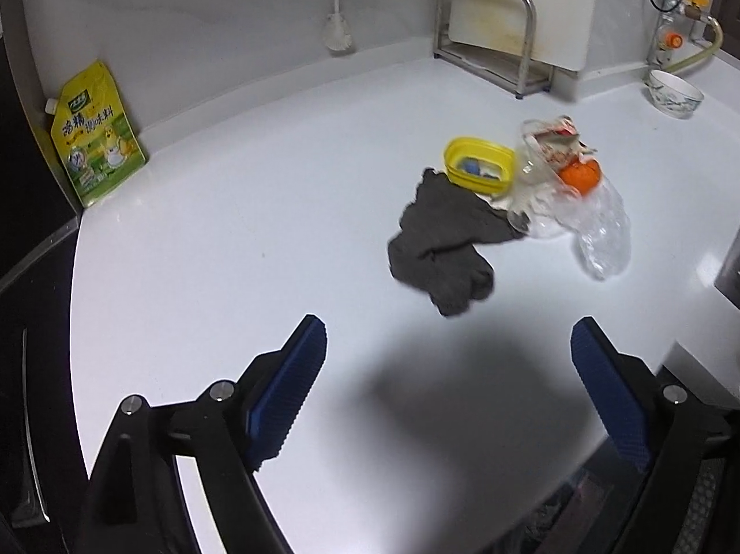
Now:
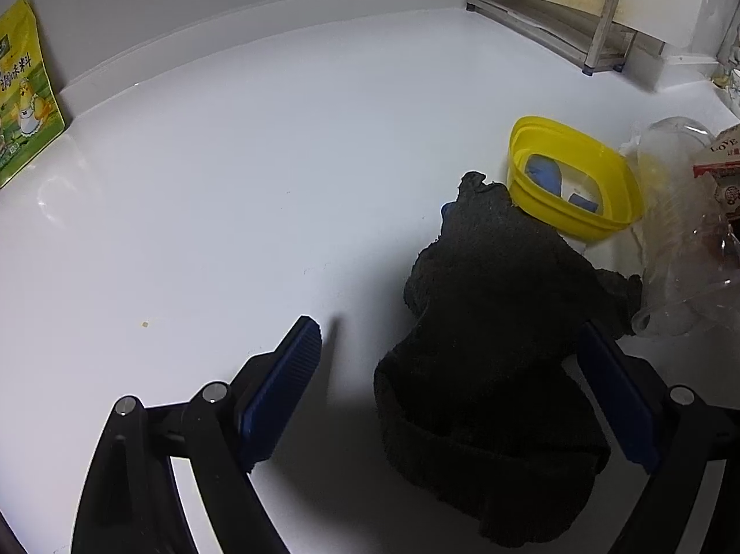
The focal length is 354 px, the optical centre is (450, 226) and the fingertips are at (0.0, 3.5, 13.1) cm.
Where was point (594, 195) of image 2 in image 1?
[498, 173]
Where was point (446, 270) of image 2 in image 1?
[416, 210]
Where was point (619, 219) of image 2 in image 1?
[508, 180]
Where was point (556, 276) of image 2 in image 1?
[470, 209]
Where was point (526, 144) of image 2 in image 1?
[460, 152]
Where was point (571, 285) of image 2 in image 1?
[474, 211]
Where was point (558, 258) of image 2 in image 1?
[472, 202]
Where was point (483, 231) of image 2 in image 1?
[433, 193]
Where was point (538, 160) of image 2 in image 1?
[468, 160]
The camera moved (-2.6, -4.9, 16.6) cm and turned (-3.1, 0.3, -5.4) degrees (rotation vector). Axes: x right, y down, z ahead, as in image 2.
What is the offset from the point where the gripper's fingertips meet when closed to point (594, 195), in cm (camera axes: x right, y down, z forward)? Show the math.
Match in image 1: (498, 173)
Lens distortion: too large to triangulate
Depth by eye ≈ 18.2 cm
Right of the camera ≈ 7.9 cm
Down from the camera ≈ -1.7 cm
Offset = (right, down, depth) - fingertips = (7.9, -1.7, 18.2) - (0.0, 3.5, 13.1) = (7.9, -5.2, 5.1) cm
Between the fingers? no
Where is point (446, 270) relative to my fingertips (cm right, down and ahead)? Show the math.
Match in image 1: (416, 210)
Lens distortion: small
Corrected for the turn = (416, 210) rotated by (3.1, -0.3, 5.4) degrees = (417, 188)
Parallax in y = 188 - 270 = -82 px
Pixels from centre = 188 - 226 = -38 px
Depth = (focal length × move down - pixels from centre × move ahead) / parallax = (354 × (-4.9) - (-38) × 16.6) / (-82) = (-1734.6 - (-630.8)) / (-82) = -1103.8 / (-82) = 13.5 cm
Right of the camera = (x - centre x) × depth / focal length = (446 - 450) × 13.5 / 354 = -0.2 cm
Down from the camera = (y - centre y) × depth / focal length = (270 - 226) × 13.5 / 354 = 1.7 cm
Offset = (right, down, depth) - fingertips = (-0.2, 1.7, 13.5) - (0.0, 3.5, 13.1) = (-0.2, -1.8, 0.4) cm
Between the fingers? maybe
